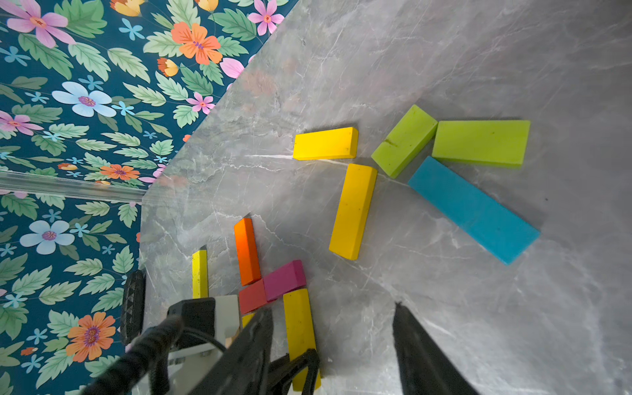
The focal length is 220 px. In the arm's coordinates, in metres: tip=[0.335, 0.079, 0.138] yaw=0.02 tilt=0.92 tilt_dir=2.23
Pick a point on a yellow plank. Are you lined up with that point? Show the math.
Yellow plank: at (301, 339)
Going straight down, the gripper lands at: (416, 284)
Gap right in the image ≈ -0.121 m
Gap up in the image ≈ -0.062 m
Image right, in the arm's axes = (cos(yaw), sin(yaw)) = (cos(0.02), sin(0.02)) = (1.000, 0.020)
Image up, in the arm's axes = (-sin(yaw), cos(yaw)) = (-0.020, 1.000)
Move = gap right × image right + gap up × image up = -0.121 × (1.000, 0.020) + (-0.062) × (-0.020, 1.000) = (-0.120, -0.064) m
Target = tip + move = (0.335, 0.079) + (-0.120, -0.064) = (0.215, 0.015) m
Length of the move = √((-0.120)² + (-0.064)²) = 0.136 m
Lined up (within 0.02 m)? 0.136 ≥ 0.02, so no
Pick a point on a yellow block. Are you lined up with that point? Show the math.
Yellow block: at (347, 233)
Going straight down, the gripper lands at: (416, 284)
Gap right in the image ≈ -0.058 m
Gap up in the image ≈ 0.042 m
Image right, in the arm's axes = (cos(yaw), sin(yaw)) = (cos(0.02), sin(0.02)) = (1.000, 0.020)
Image up, in the arm's axes = (-sin(yaw), cos(yaw)) = (-0.020, 1.000)
Move = gap right × image right + gap up × image up = -0.058 × (1.000, 0.020) + 0.042 × (-0.020, 1.000) = (-0.059, 0.041) m
Target = tip + move = (0.335, 0.079) + (-0.059, 0.041) = (0.276, 0.120) m
Length of the move = √((-0.059)² + 0.041²) = 0.072 m
Lined up (within 0.02 m)? 0.072 ≥ 0.02, so no
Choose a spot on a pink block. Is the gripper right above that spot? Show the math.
Pink block: at (286, 278)
Going straight down, the gripper lands at: (416, 284)
Gap right in the image ≈ -0.147 m
Gap up in the image ≈ -0.006 m, after correcting for the viewing angle (in raw pixels, the point is above the landing spot)
Image right, in the arm's axes = (cos(yaw), sin(yaw)) = (cos(0.02), sin(0.02)) = (1.000, 0.020)
Image up, in the arm's axes = (-sin(yaw), cos(yaw)) = (-0.020, 1.000)
Move = gap right × image right + gap up × image up = -0.147 × (1.000, 0.020) + (-0.006) × (-0.020, 1.000) = (-0.147, -0.009) m
Target = tip + move = (0.335, 0.079) + (-0.147, -0.009) = (0.188, 0.070) m
Length of the move = √((-0.147)² + (-0.009)²) = 0.147 m
Lined up (within 0.02 m)? 0.147 ≥ 0.02, so no
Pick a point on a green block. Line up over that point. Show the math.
Green block: at (413, 130)
Going straight down, the gripper lands at: (416, 284)
Gap right in the image ≈ 0.013 m
Gap up in the image ≈ 0.126 m
Image right, in the arm's axes = (cos(yaw), sin(yaw)) = (cos(0.02), sin(0.02)) = (1.000, 0.020)
Image up, in the arm's axes = (-sin(yaw), cos(yaw)) = (-0.020, 1.000)
Move = gap right × image right + gap up × image up = 0.013 × (1.000, 0.020) + 0.126 × (-0.020, 1.000) = (0.010, 0.126) m
Target = tip + move = (0.335, 0.079) + (0.010, 0.126) = (0.345, 0.205) m
Length of the move = √(0.010² + 0.126²) = 0.126 m
Lined up already (within 0.02 m)? 0.126 ≥ 0.02, so no
